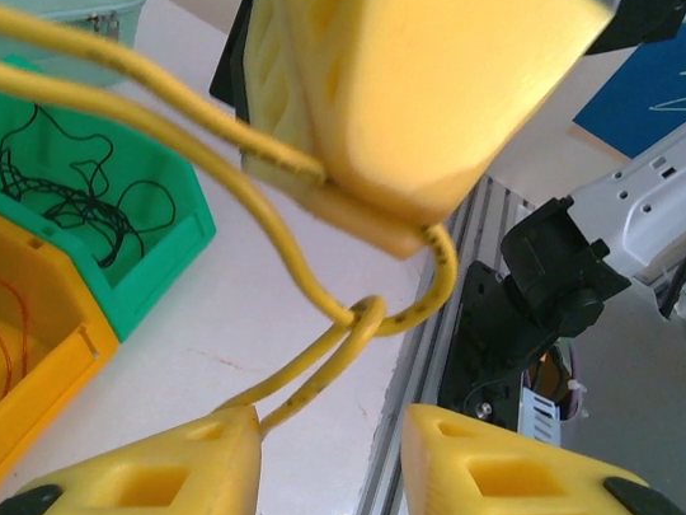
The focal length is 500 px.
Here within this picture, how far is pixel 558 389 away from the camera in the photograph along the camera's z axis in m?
0.479

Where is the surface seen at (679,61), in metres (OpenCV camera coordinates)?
(0.377, -0.220, 0.567)

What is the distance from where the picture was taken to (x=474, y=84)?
0.054 metres

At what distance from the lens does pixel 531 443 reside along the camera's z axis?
0.075 m

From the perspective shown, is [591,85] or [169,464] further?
[591,85]

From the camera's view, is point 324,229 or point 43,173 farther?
point 324,229

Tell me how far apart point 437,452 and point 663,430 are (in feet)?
1.817

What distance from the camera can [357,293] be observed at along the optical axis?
444mm

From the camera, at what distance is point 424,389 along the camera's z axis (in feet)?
1.335

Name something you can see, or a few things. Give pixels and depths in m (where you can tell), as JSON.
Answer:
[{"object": "yellow bin", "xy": [36, 277], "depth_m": 0.253}, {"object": "green bin", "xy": [163, 239]}]

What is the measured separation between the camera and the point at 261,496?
0.972ft

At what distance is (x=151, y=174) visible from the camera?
0.350 meters

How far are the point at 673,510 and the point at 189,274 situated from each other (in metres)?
0.353

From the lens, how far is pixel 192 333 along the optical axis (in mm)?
345

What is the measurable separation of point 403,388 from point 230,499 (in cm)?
34.1

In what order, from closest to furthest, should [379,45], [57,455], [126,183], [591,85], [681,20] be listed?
[379,45] < [681,20] < [57,455] < [126,183] < [591,85]

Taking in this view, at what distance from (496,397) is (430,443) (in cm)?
37.9

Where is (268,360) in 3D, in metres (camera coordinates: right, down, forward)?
(-0.054, 0.074, 0.359)
